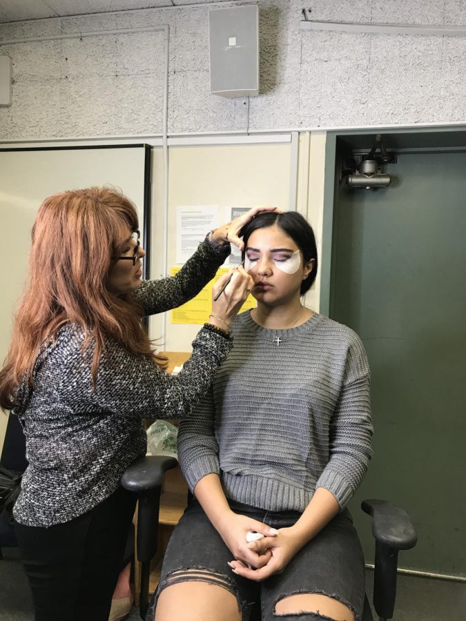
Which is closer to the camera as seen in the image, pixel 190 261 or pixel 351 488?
pixel 351 488

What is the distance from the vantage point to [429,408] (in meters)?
2.04

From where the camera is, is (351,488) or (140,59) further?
(140,59)

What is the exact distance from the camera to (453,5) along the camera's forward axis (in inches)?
68.1

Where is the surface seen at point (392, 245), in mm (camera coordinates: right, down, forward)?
(742, -300, 2035)

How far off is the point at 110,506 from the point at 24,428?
28cm

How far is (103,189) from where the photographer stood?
105 cm

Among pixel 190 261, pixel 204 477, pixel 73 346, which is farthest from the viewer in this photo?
pixel 190 261

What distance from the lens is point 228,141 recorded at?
1958 millimetres

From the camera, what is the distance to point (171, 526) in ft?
5.98

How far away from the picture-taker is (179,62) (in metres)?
1.98

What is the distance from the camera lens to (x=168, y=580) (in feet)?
3.15

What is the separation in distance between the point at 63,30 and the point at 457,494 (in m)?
2.87

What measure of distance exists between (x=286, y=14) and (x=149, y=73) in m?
0.65

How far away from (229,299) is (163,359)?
9.7 inches

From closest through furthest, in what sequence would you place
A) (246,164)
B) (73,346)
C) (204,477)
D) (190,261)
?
(73,346), (204,477), (190,261), (246,164)

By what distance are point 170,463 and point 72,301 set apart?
1.68 ft

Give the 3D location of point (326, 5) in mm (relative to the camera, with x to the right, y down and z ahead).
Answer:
(392, -1272, 1824)

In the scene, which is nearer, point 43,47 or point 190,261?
point 190,261

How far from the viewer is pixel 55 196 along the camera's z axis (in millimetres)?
996

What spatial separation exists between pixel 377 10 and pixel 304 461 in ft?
5.91

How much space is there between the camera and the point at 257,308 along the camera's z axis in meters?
1.33

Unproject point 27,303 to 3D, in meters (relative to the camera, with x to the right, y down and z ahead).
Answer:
(-0.46, -0.02, 0.99)
